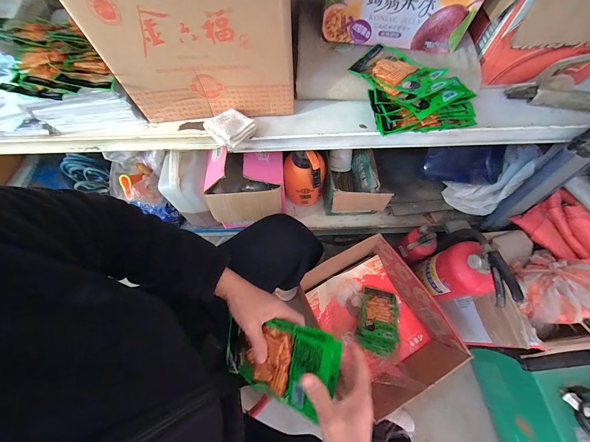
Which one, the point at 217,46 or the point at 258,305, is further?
the point at 217,46

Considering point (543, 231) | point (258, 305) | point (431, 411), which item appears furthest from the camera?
point (431, 411)

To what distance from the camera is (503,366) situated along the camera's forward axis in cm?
71.2

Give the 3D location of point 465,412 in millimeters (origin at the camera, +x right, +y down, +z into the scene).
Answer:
(509, 570, 743)

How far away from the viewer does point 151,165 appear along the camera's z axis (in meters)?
0.713

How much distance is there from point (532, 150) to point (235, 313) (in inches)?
32.79

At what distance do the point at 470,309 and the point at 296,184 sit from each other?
63.7cm

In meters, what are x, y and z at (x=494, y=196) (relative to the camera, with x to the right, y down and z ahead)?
(0.564, -0.070, 0.703)

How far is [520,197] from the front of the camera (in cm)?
66.4

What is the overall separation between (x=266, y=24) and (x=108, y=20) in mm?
243

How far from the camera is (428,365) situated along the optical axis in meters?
0.667

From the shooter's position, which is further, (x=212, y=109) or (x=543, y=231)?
(x=543, y=231)

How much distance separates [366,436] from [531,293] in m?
0.559

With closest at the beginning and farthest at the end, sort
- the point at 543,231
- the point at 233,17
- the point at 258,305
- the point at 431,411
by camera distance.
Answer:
1. the point at 258,305
2. the point at 233,17
3. the point at 543,231
4. the point at 431,411

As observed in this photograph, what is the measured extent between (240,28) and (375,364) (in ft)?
2.823

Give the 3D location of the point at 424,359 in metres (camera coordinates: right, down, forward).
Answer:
(0.363, 0.390, 0.699)

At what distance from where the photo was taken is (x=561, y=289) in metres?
0.527

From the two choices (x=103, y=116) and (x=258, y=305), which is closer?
(x=258, y=305)

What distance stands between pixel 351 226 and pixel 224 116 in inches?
20.66

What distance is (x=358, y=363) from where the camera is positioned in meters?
0.321

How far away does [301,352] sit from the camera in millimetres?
318

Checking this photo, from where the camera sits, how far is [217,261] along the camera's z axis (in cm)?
38.3

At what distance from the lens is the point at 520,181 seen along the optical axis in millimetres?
660
